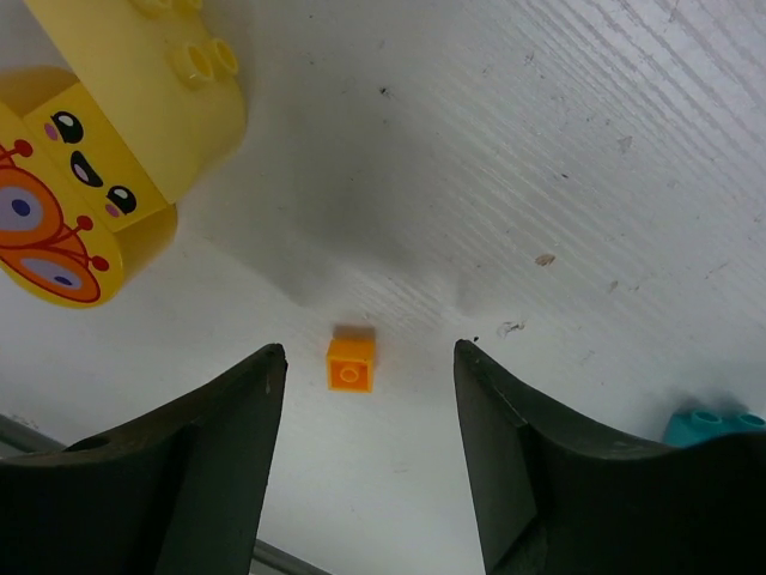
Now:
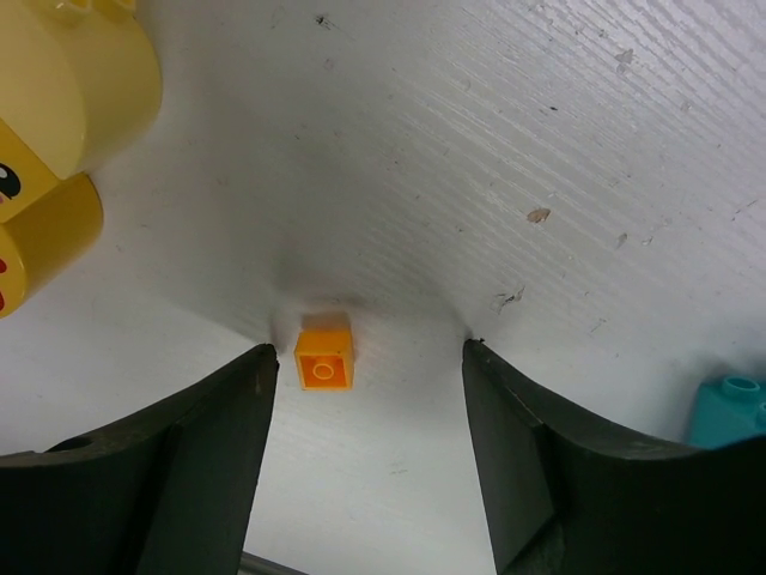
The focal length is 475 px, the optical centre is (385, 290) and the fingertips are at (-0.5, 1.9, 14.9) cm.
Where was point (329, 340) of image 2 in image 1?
[356, 349]
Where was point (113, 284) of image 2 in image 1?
[175, 284]
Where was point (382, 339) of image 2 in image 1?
[401, 352]
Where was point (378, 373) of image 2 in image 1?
[395, 381]
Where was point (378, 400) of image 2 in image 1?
[392, 405]
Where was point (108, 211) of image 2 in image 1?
[181, 223]
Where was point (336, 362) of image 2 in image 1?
[361, 368]
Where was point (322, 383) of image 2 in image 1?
[346, 385]
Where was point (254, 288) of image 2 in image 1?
[297, 299]
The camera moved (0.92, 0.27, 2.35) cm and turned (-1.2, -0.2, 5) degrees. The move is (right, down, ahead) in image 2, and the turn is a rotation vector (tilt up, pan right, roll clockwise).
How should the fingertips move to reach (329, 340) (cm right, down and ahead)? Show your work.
Match in image 1: (356, 349)
Lens distortion: small
With the camera's turn undone = (356, 349) rotated by (1.2, 0.2, -5) degrees = (363, 341)
Disparity in x = 363 − 329 = 34 px
Pixels from centre = 363 − 385 = -22 px
Depth = (focal length × move right − pixels from centre × move ahead) / disparity = (475 × 0.92 − (-22) × 2.35) / 34 = (437 − (-51.7)) / 34 = 488.7 / 34 = 14.4 cm
Right of the camera = (x − centre x) × depth / focal length = (329 − 385) × 14.4 / 475 = -1.7 cm
Down from the camera = (y − centre y) × depth / focal length = (340 − 290) × 14.4 / 475 = 1.5 cm
From the fingertips = (right, down, depth) − fingertips = (-1.7, 1.5, 14.4) − (-0.5, 1.9, 14.9) = (-1.2, -0.4, -0.5) cm
Between the fingers? yes
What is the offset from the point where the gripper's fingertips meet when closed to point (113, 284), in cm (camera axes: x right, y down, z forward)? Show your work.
Match in image 1: (175, 284)
Lens distortion: small
With the camera's turn undone = (175, 284) rotated by (1.2, 0.2, -5) degrees = (177, 292)
Disparity in x = 177 − 113 = 64 px
Pixels from centre = 177 − 385 = -208 px
Depth = (focal length × move right − pixels from centre × move ahead) / disparity = (475 × 0.92 − (-208) × 2.35) / 64 = (437 − (-488.8)) / 64 = 925.8 / 64 = 14.5 cm
Right of the camera = (x − centre x) × depth / focal length = (113 − 385) × 14.5 / 475 = -8.3 cm
Down from the camera = (y − centre y) × depth / focal length = (284 − 290) × 14.5 / 475 = -0.2 cm
From the fingertips = (right, down, depth) − fingertips = (-8.3, -0.2, 14.5) − (-0.5, 1.9, 14.9) = (-7.8, -2.1, -0.4) cm
Between the fingers? no
